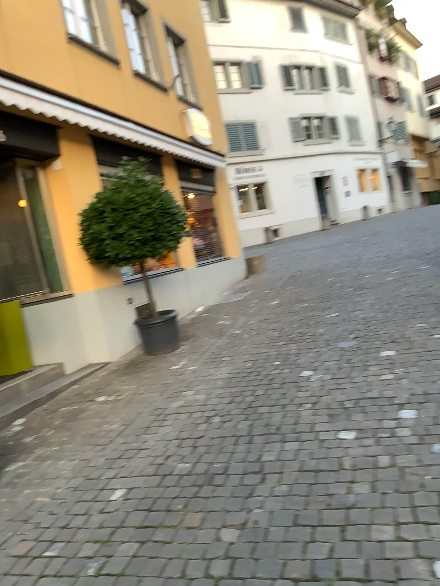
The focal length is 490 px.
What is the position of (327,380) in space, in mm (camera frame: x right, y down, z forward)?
(856, 736, 3854)

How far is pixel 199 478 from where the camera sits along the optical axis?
2732 millimetres

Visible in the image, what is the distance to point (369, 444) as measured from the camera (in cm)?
272

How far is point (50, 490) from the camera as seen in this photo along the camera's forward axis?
9.74ft

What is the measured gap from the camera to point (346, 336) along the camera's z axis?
4.92 meters

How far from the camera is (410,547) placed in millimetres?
1898

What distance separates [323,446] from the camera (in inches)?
110

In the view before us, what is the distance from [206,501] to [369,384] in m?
1.63

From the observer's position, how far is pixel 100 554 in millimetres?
2254

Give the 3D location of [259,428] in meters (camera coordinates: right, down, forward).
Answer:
(0.26, 0.93, 3.23)

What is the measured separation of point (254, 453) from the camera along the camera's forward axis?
289cm

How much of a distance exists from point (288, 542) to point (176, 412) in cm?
189

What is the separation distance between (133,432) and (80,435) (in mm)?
456

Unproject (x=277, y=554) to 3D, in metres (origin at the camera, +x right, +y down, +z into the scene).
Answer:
(0.24, 1.10, 2.02)

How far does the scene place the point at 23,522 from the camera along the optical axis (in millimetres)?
2676
